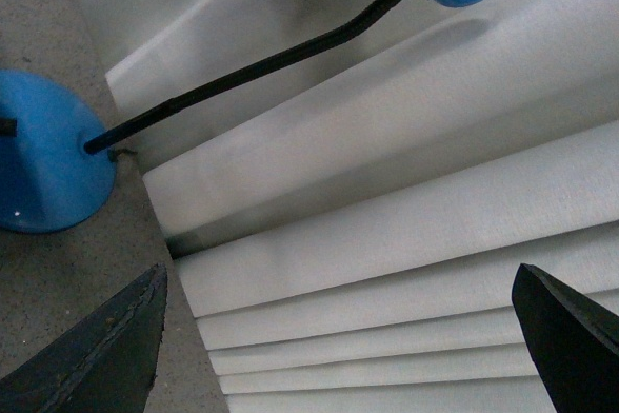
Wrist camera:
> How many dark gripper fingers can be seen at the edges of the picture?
Two fingers.
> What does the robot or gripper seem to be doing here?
It seems to be approaching a blue object with a thin black rod, though the exact task isn't clear.
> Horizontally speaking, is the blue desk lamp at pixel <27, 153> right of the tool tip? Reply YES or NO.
NO
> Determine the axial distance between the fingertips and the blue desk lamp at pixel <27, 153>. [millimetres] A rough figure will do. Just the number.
216
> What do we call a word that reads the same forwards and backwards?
It is called a palindrome, and "level" is one example.
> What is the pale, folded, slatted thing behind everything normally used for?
It looks like a blind or curtain, which is normally used to block light and give privacy.
